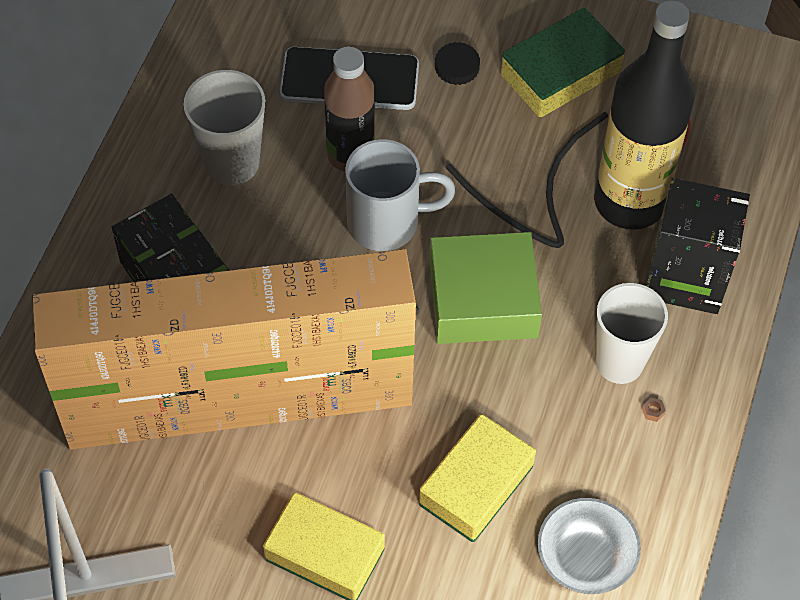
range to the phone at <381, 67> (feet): 6.2
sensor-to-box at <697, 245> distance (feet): 5.4
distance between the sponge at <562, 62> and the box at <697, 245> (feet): 1.0
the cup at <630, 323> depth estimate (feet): 5.6
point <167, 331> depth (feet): 4.9
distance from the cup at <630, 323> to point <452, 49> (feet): 1.3
